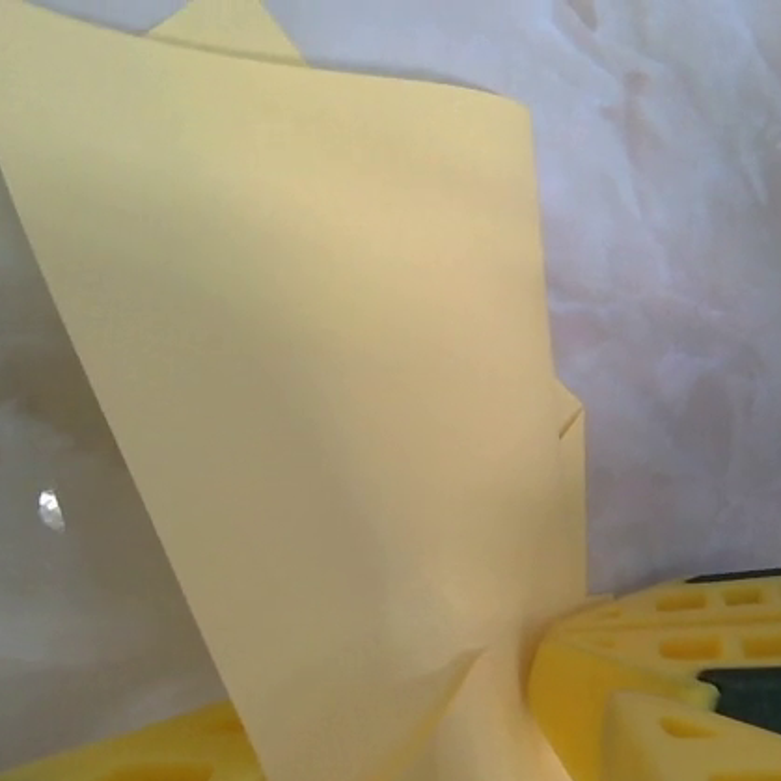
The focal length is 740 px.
hand-cam up/down offset from the gripper's centerline to the paper at [289, 252]: Up: 5 centimeters
the paper at [289, 252] forward separation from the gripper tips along the tool axis: 4 centimeters
